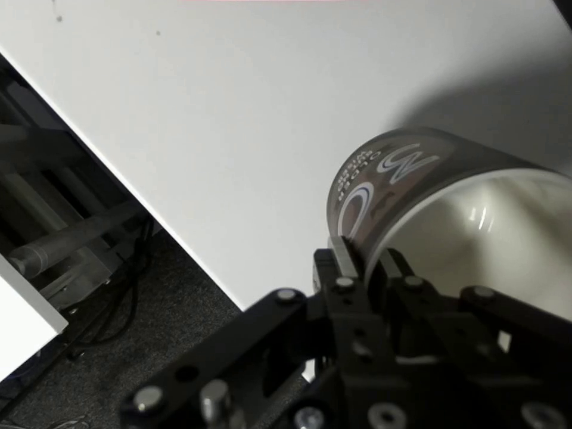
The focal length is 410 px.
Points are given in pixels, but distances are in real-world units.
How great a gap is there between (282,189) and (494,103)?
0.146m

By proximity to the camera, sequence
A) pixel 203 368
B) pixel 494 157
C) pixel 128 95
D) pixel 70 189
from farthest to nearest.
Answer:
1. pixel 70 189
2. pixel 128 95
3. pixel 494 157
4. pixel 203 368

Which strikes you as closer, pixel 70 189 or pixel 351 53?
pixel 351 53

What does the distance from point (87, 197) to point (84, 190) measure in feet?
0.061

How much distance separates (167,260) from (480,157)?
1110 millimetres

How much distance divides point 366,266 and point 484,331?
53 mm

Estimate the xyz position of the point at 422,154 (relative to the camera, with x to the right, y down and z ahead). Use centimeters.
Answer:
(5.5, -2.4, 16.6)

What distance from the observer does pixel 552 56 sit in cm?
26.1

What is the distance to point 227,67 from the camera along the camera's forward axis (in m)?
0.244

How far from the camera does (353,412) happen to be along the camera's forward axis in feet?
0.238

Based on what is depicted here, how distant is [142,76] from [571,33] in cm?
26.6

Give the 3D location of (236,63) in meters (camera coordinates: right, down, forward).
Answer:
(-0.030, -0.091, 0.244)

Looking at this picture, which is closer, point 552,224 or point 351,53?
point 552,224

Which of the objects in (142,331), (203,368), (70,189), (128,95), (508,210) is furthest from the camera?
(142,331)

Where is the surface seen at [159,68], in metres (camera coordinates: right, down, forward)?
(-0.075, -0.086, 0.240)

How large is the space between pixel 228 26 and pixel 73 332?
75.4cm

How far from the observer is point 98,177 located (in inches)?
40.37

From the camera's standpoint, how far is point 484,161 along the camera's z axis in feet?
0.476

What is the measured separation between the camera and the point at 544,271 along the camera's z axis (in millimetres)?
185

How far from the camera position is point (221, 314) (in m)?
1.214

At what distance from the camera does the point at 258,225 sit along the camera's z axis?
0.263 metres

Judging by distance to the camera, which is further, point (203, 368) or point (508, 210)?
point (508, 210)

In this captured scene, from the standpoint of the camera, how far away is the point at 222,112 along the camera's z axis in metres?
0.248
